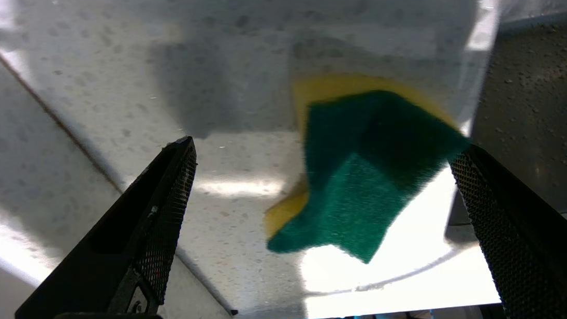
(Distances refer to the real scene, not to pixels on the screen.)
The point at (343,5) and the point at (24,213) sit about 12.3cm from each other.
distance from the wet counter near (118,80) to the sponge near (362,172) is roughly 9.3cm
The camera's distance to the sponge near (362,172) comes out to 12.6cm.
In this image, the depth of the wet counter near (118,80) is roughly 12.0cm.
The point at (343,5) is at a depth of 9.9cm.
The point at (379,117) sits 11.1cm from the camera.
